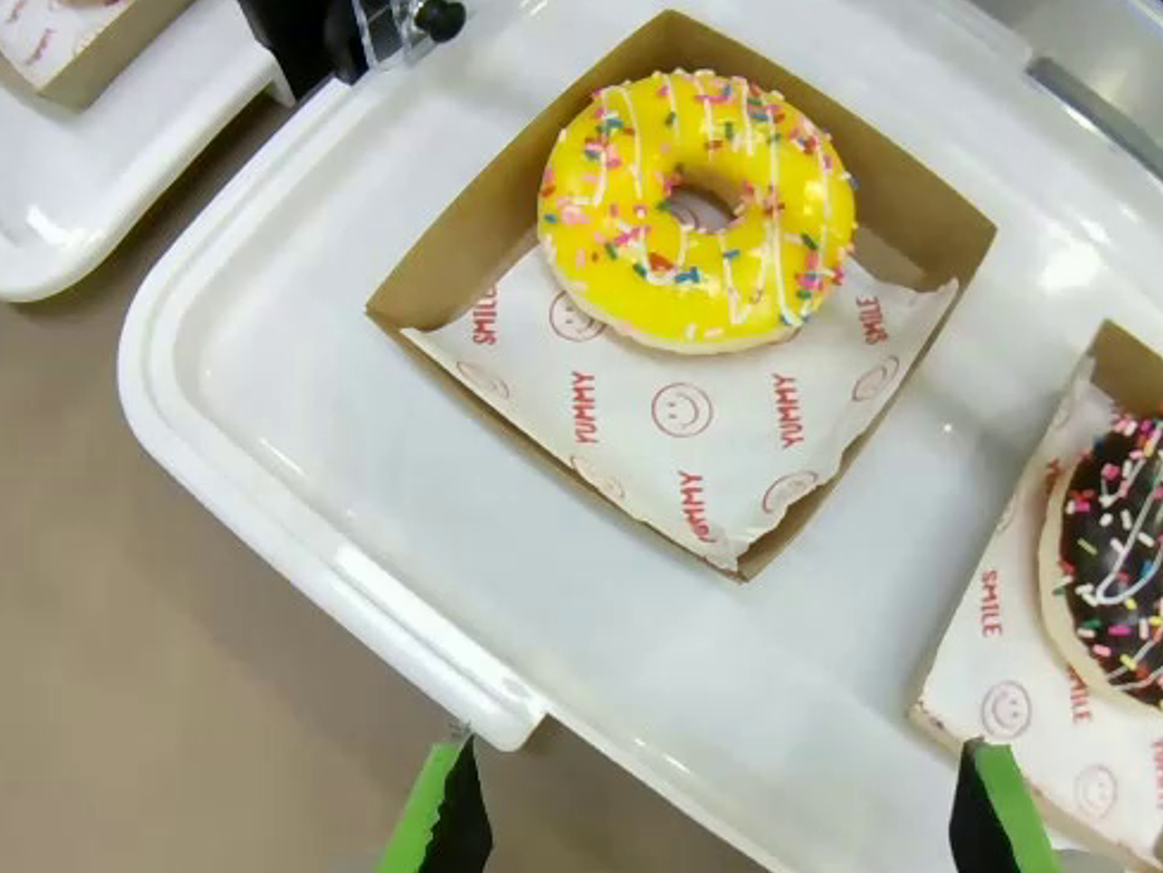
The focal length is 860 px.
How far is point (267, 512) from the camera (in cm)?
22.1
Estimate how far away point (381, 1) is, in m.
0.214
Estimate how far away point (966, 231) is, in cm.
24.9
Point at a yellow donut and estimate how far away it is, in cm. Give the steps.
Position in the image: (679, 286)
Edge pixels: (542, 179), (849, 245)
Span in pixels = √((849 - 542)² + (245 - 179)²) = 314 px
Real span ≈ 9.2 cm
Distance from the camera = focal length · real span / span in pixels = 860 · 9.2 / 314 = 25.2 cm
